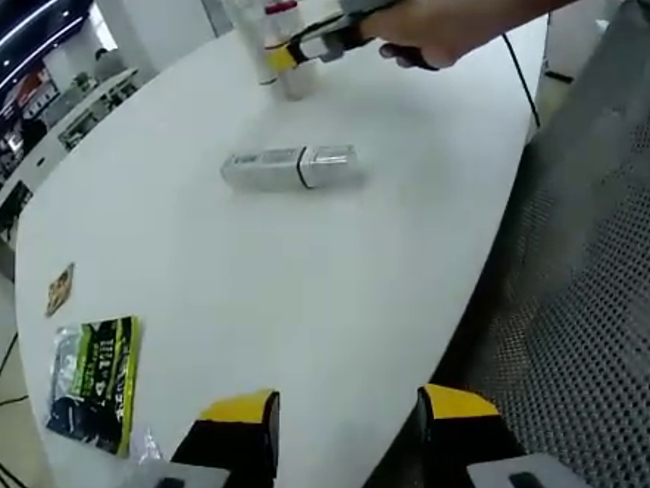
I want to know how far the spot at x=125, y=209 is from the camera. approx. 33.8 cm
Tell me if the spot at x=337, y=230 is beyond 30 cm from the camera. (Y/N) N
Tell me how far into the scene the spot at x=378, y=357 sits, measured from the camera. approx. 16.0 cm
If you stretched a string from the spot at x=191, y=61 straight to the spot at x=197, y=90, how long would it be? approx. 43.1 cm
